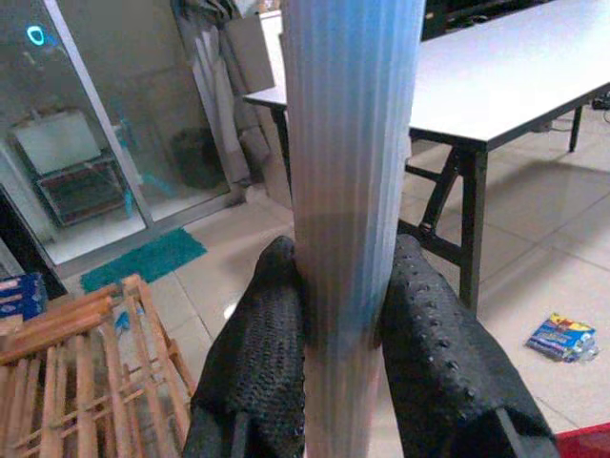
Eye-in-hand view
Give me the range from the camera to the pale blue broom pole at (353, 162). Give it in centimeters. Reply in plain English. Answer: Its depth is about 6.2 cm.
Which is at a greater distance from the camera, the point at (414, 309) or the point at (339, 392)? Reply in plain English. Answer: Looks like the point at (339, 392).
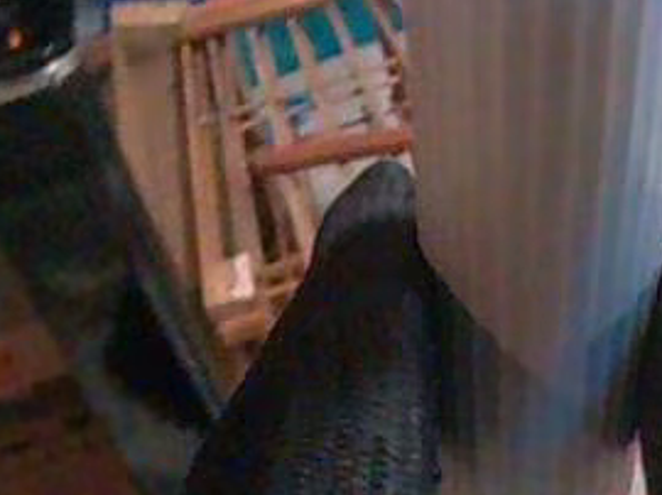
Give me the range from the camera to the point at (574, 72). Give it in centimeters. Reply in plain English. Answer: Its depth is about 6.3 cm.
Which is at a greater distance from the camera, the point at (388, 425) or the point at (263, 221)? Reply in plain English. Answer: Looks like the point at (263, 221).
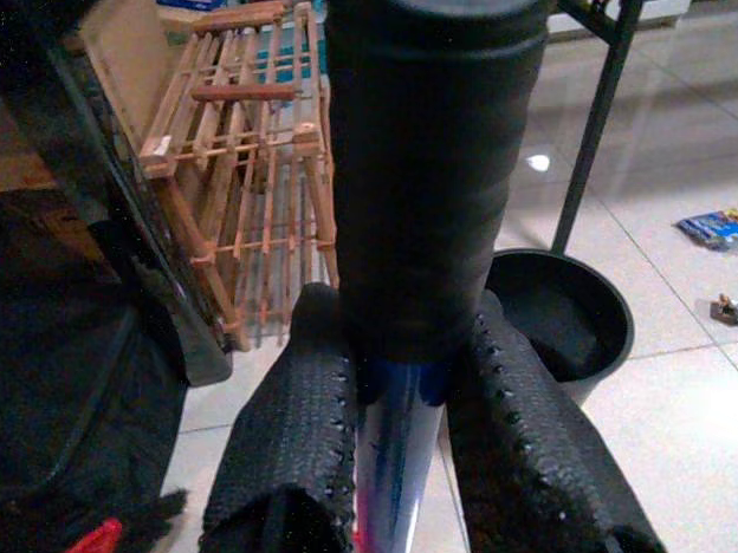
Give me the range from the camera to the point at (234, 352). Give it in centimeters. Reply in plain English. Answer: Its depth is about 93.9 cm.
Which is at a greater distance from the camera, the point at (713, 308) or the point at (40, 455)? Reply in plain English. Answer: Looks like the point at (713, 308).
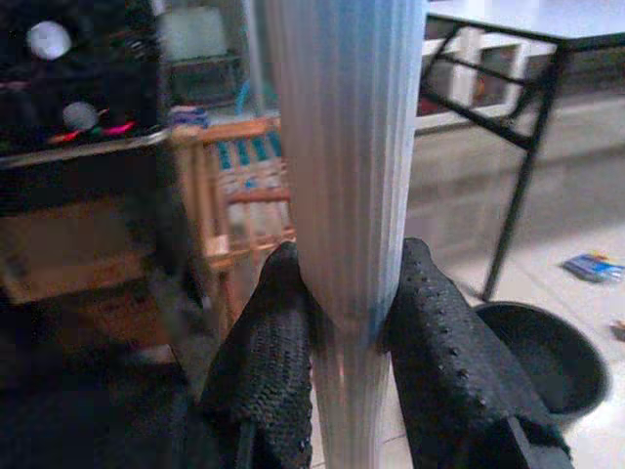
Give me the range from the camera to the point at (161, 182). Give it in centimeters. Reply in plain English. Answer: Its depth is about 48.2 cm.
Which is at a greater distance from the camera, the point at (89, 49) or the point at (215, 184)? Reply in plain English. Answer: Looks like the point at (215, 184).
